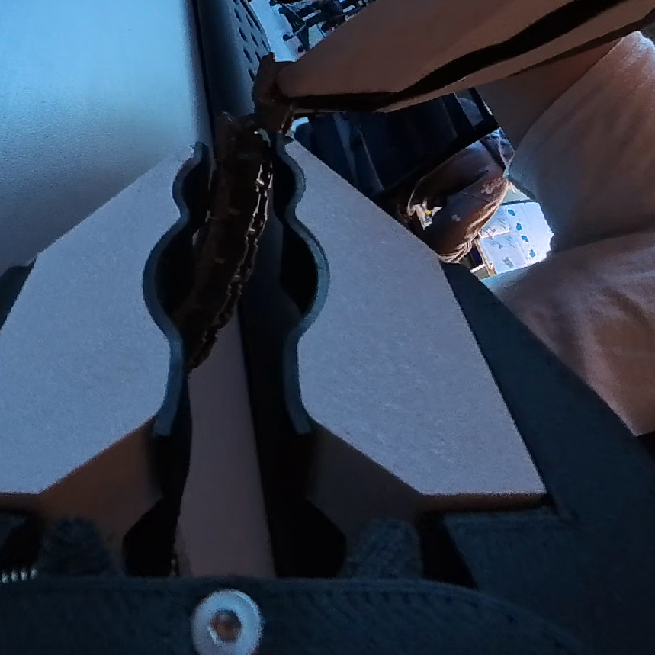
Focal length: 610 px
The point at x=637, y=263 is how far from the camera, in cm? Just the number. 40.6
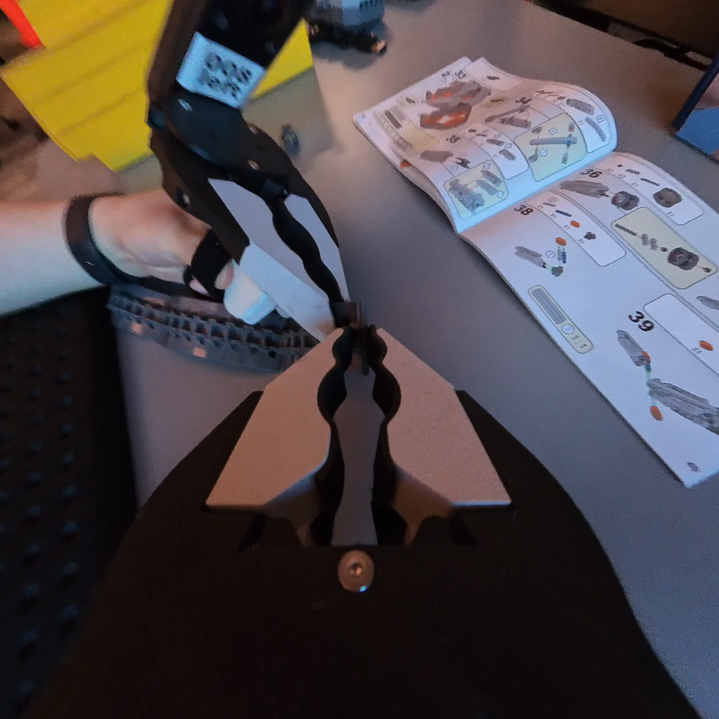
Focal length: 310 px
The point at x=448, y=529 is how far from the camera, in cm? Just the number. 5.9
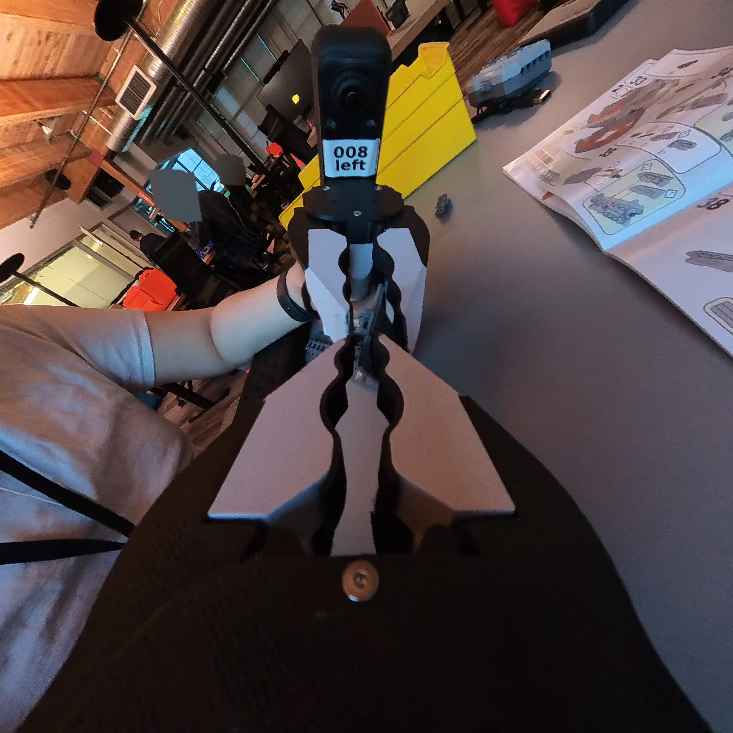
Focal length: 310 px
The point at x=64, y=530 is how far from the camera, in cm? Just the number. 26.8
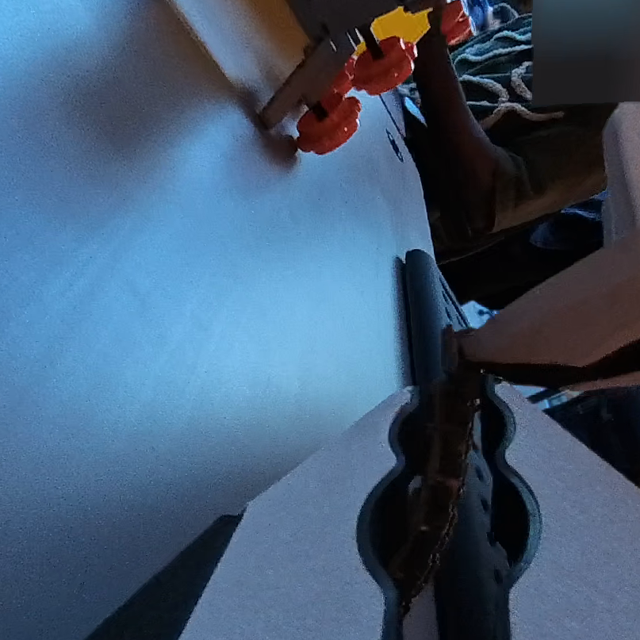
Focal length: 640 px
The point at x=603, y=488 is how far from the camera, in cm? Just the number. 8.9
